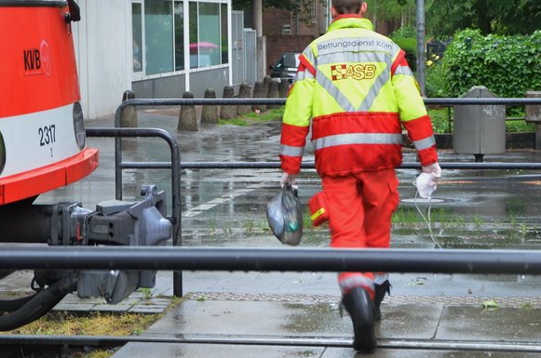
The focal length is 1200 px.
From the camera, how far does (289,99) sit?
6.52 m

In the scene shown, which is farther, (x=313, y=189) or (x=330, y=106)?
(x=313, y=189)

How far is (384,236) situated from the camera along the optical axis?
6641mm

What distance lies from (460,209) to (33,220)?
6.13 m

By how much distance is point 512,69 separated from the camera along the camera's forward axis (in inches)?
813

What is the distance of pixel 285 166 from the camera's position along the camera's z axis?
21.3 ft

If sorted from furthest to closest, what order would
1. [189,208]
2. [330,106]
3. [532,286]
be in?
[189,208] > [532,286] > [330,106]

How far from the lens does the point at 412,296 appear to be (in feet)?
24.7

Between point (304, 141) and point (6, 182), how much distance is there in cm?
161

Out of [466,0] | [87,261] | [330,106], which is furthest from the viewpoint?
[466,0]

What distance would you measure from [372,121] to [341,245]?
0.68m

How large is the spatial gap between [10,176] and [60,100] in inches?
30.7

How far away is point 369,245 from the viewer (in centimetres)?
664

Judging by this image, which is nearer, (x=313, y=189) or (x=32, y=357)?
(x=32, y=357)

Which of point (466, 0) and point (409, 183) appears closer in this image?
point (409, 183)

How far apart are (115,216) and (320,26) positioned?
64.8m

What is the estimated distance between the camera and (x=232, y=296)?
7.60m

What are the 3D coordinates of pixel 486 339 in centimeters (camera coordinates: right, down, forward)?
(112, 83, 620)

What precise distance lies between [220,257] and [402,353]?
3329 mm

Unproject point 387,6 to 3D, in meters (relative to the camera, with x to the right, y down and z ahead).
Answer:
(6.15, -9.03, 62.44)

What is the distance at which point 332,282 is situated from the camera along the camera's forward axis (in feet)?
26.6

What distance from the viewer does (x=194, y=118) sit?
2383cm

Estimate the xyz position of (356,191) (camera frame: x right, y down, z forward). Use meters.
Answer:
(0.46, 0.07, 6.43)
